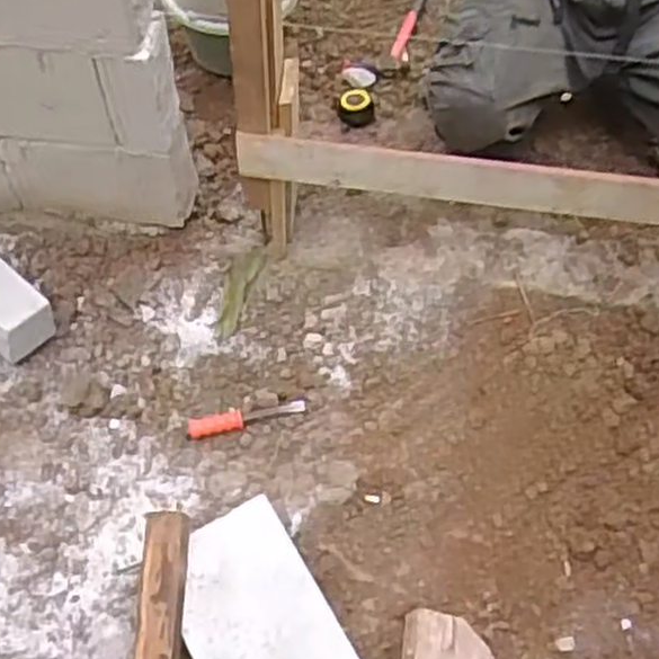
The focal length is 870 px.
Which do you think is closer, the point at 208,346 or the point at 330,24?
the point at 208,346

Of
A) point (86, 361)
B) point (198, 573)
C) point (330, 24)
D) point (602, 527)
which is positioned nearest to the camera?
point (198, 573)

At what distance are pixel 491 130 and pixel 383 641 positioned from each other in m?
0.760

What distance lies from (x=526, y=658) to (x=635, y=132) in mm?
860

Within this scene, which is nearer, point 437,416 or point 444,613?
point 444,613

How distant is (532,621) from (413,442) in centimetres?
31.5

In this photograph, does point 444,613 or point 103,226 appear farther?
point 103,226

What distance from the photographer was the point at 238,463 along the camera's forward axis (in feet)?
4.473

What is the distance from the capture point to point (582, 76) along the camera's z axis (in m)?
1.410

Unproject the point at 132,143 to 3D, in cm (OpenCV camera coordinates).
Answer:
(-29.7, -27.9, 131.5)

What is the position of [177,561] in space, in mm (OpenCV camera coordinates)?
(-207, 315, 1168)

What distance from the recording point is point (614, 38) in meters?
1.372

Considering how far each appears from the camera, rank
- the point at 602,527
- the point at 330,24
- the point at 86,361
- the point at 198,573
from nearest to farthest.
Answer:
1. the point at 198,573
2. the point at 602,527
3. the point at 86,361
4. the point at 330,24

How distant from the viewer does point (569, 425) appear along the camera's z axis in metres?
1.400

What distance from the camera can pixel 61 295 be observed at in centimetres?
149.2

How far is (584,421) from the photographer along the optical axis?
139.9 centimetres

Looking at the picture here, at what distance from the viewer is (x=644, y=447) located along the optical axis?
54.04 inches

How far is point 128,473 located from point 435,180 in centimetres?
64.9

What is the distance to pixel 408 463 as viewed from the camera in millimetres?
1351

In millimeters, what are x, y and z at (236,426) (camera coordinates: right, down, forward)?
(-151, 156, 1397)

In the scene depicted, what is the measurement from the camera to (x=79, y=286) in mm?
1494

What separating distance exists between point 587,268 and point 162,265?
71.9cm

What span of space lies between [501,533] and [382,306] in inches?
16.62
